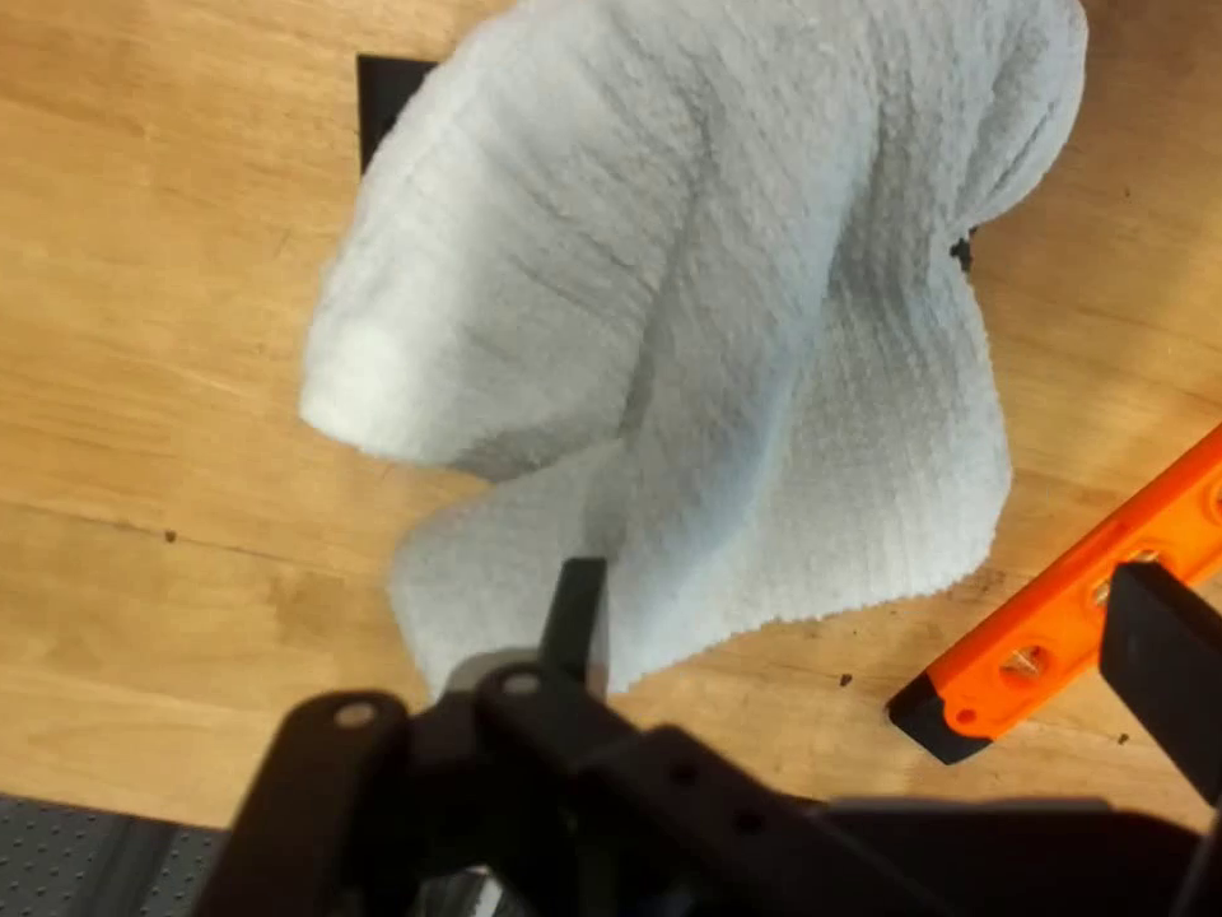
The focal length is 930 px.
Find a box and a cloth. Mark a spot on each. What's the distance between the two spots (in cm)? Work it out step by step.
Box: at (382, 92), depth ≈ 18.8 cm
Cloth: at (732, 317), depth ≈ 17.4 cm
Difference in the image plane ≈ 8.4 cm
Depth difference = 18.8 - 17.4 = 1.4 cm
Distance = √(difference in the image plane² + depth difference²) = √(8.4² + 1.4²) = 8.5 cm
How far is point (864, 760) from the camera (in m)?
0.43
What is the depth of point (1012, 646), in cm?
39.5
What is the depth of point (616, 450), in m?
0.19
